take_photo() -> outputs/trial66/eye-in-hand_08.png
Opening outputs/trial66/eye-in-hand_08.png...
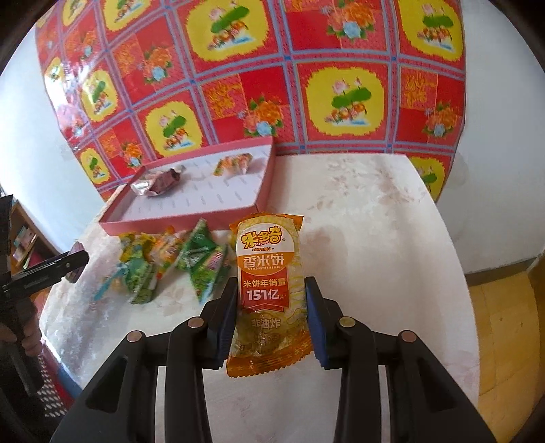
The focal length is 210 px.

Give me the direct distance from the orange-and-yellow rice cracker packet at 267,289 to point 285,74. 27.2 centimeters
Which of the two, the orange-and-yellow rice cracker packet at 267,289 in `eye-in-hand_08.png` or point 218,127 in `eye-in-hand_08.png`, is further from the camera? Point 218,127 in `eye-in-hand_08.png`
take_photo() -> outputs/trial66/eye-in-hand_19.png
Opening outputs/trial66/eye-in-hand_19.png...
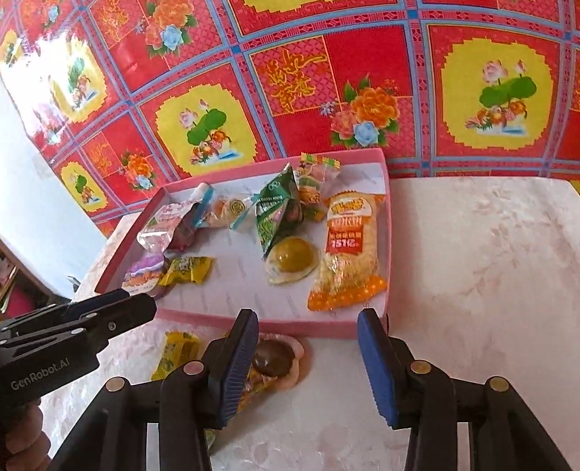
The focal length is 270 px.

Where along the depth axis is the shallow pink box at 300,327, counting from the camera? 15.2 centimeters
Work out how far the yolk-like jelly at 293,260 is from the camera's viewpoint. 19.8 centimeters
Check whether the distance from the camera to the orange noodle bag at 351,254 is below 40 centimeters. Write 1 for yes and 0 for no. 1
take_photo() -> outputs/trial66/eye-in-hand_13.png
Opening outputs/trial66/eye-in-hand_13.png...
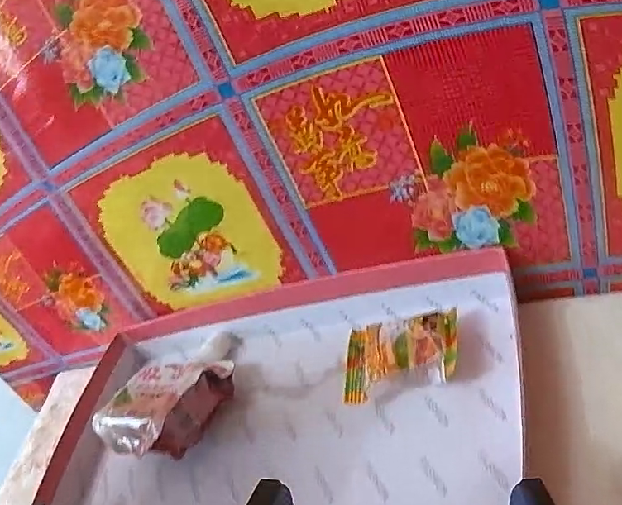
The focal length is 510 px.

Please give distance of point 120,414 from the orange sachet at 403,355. 16.4 centimeters
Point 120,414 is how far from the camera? 26.6 centimeters
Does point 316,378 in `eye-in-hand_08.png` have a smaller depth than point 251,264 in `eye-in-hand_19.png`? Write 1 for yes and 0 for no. 1
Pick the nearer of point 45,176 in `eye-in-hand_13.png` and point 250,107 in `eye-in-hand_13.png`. Point 250,107 in `eye-in-hand_13.png`
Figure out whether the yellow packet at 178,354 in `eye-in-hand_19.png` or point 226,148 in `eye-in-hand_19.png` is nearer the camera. The yellow packet at 178,354 in `eye-in-hand_19.png`
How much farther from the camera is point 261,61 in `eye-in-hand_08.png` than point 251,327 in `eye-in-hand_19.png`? 11.2 centimeters
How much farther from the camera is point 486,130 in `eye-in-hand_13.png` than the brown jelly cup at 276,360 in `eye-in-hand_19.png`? 6.4 centimeters
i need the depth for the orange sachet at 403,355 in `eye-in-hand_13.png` 23.0 centimeters
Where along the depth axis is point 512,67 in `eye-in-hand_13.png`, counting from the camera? 19.1 centimeters
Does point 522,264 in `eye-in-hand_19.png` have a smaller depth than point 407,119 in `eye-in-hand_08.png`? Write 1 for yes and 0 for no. 1
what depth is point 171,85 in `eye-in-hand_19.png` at 22.6 centimeters
